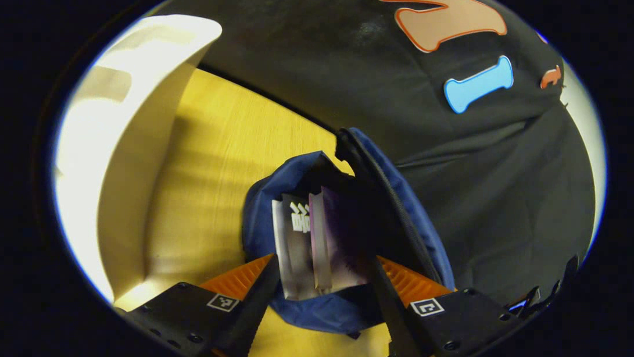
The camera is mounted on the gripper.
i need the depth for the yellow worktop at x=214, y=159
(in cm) Around 26.4 cm.
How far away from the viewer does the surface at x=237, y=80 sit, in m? It's 0.326 m away.
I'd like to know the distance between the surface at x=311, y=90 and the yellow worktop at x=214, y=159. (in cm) I'd say 26.2 cm.
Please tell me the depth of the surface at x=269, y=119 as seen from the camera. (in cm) It's about 38.7 cm away.
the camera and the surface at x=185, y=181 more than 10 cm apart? yes
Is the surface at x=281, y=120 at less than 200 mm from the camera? no
